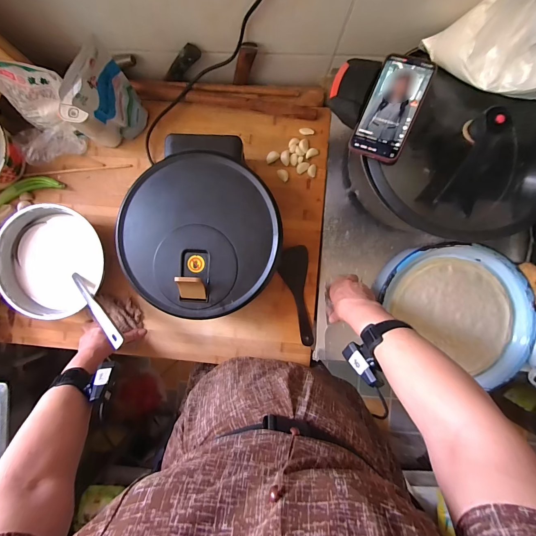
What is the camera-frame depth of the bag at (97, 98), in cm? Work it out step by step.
Edges: (69, 65), (135, 138)
Real size parallel to the image plane ≈ 18.7 cm
Size in pixels = √((135 - 69)² + (138 - 65)²) = 98 px
Focal length ≈ 290 px
Depth = focal length · real size / size in pixels = 290 · 18.7 / 98 = 55.3 cm
